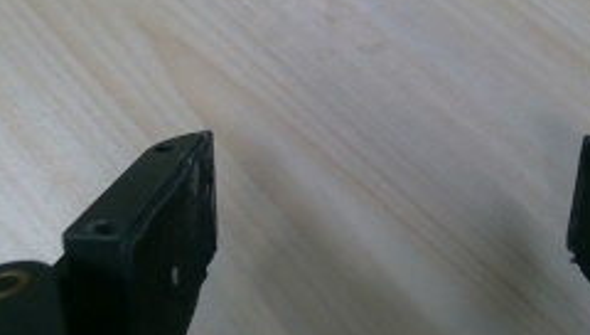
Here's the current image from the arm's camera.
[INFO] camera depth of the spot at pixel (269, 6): 13.3 cm.
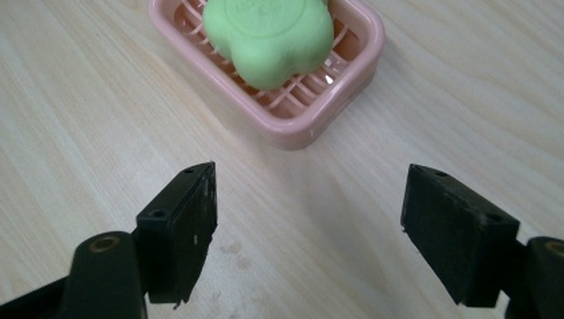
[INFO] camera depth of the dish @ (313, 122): 14.4 cm.
